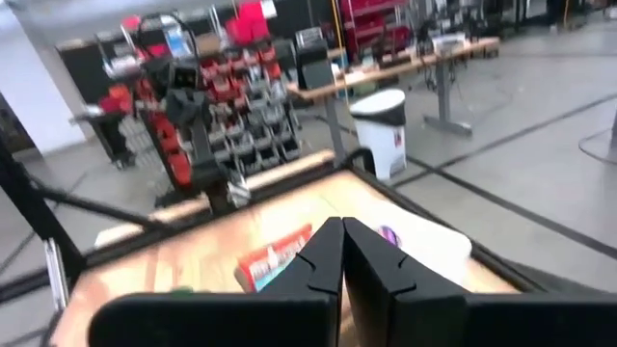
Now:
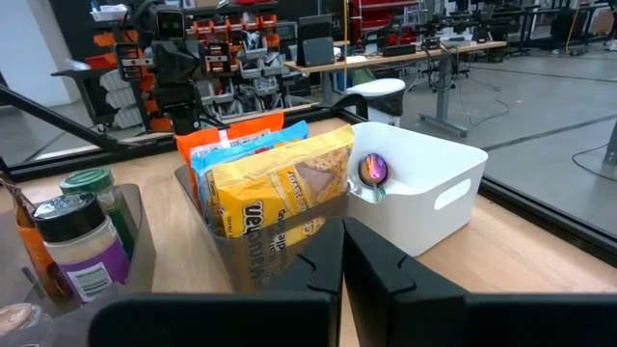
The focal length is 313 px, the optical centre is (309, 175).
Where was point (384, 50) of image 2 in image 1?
[380, 62]
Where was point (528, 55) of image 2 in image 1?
[526, 35]
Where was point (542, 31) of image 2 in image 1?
[538, 6]
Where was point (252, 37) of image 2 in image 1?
[254, 71]
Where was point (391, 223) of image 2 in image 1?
hidden
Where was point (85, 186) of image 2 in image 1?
hidden
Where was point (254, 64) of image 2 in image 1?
[259, 95]
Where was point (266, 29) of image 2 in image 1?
[266, 61]
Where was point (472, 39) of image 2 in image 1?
[465, 37]
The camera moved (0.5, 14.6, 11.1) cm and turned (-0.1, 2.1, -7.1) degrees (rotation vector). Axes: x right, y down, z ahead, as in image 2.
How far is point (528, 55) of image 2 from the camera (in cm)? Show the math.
Same point in image 1: (526, 35)
Lens distortion: small
With the camera's turn undone = (526, 35) rotated by (0.1, -2.1, 7.1) degrees = (525, 64)
Shift in y = 64 − 55 = 9 px, too small to triangulate
Depth ≈ 532.8 cm
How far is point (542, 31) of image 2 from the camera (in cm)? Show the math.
Same point in image 1: (538, 6)
Lens distortion: small
With the camera's turn undone = (538, 6) rotated by (0.1, -2.1, 7.1) degrees = (539, 38)
Shift in y = 38 − 31 = 7 px, too small to triangulate
Depth ≈ 529.9 cm
